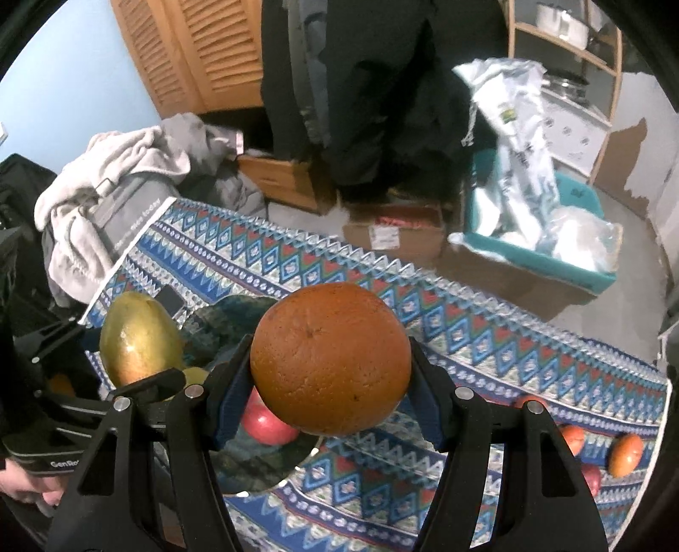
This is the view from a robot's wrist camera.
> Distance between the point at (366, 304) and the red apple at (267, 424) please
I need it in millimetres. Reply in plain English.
Estimated: 196 millimetres.
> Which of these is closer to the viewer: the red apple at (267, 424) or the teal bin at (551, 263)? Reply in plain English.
The red apple is nearer.
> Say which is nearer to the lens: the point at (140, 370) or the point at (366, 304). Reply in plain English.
That's the point at (366, 304).
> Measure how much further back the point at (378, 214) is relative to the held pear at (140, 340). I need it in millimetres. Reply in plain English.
That's about 596 millimetres.
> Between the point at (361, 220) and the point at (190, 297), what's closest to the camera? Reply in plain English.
The point at (190, 297), it seems.
